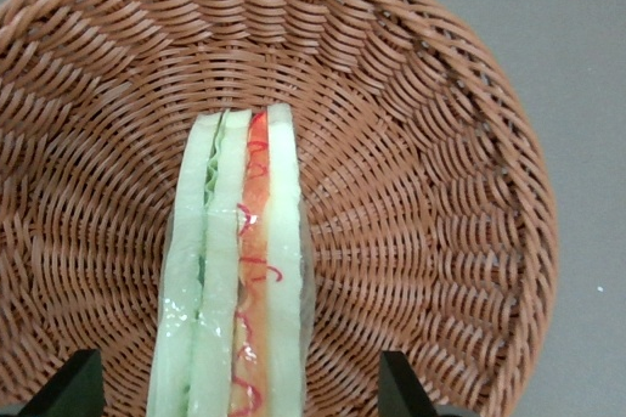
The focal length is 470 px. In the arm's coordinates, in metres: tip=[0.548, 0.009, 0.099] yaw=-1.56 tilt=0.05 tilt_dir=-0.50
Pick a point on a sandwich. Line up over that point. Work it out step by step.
Sandwich: at (233, 298)
Where the gripper would land: (244, 357)
Offset right in the picture ≈ -0.003 m
Offset up in the picture ≈ 0.021 m
Picture right, in the arm's axes = (cos(yaw), sin(yaw)) = (cos(-1.56), sin(-1.56)) = (0.011, -1.000)
Picture up, in the arm's axes = (-sin(yaw), cos(yaw)) = (1.000, 0.011)
Move = offset right × picture right + offset up × picture up = -0.003 × (0.011, -1.000) + 0.021 × (1.000, 0.011) = (0.021, 0.003) m
Goal = tip + move = (0.548, 0.009) + (0.021, 0.003) = (0.569, 0.012) m
Length of the move = √(0.021² + 0.003²) = 0.021 m
Lined up already (within 0.02 m)? 0.021 ≥ 0.02, so no
